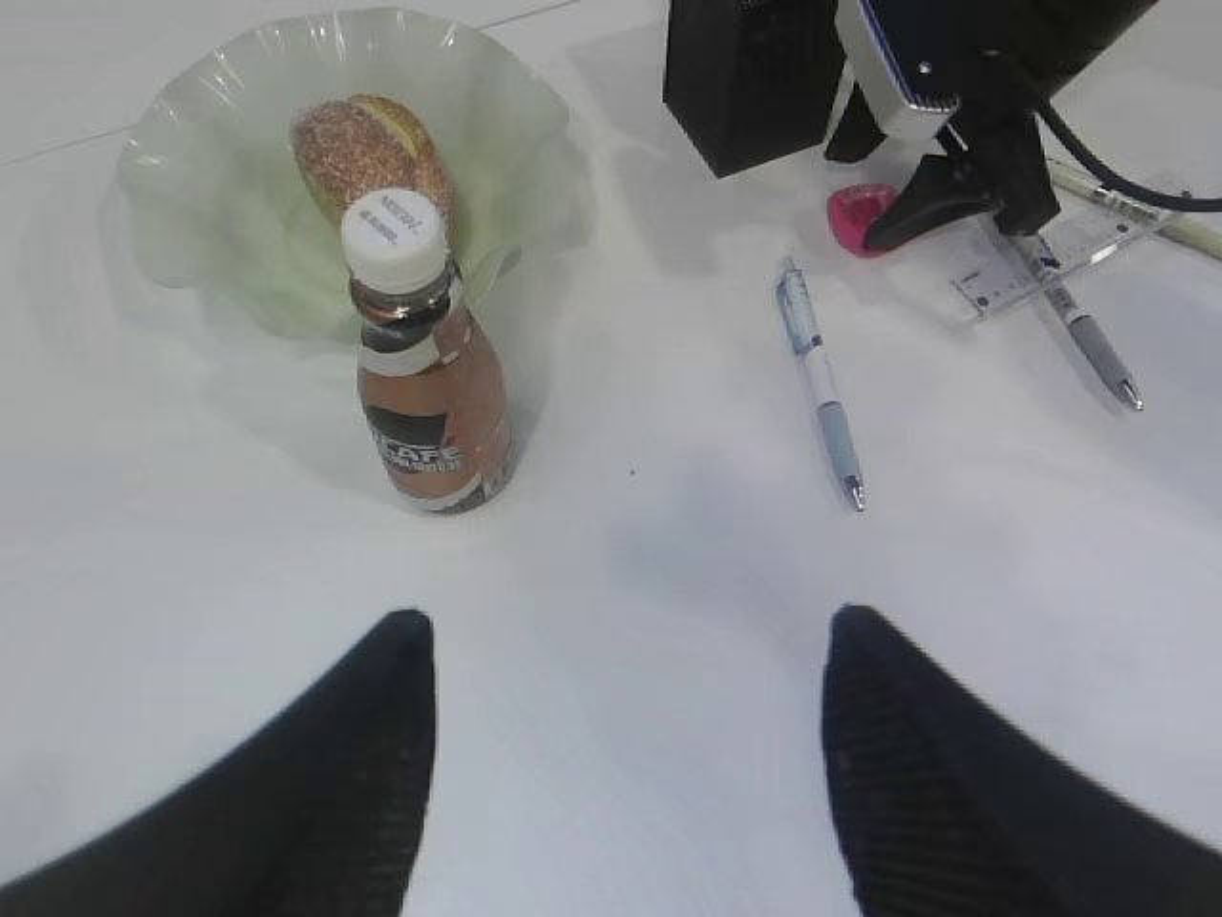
Horizontal direction for moving the bottle at (430, 383) to the blue pen at (791, 285)? (left/right)
A) left
B) right
B

Please say whether the bottle at (430, 383) is too wide for gripper fingers that open to 30 millimeters.
A) Yes
B) No
A

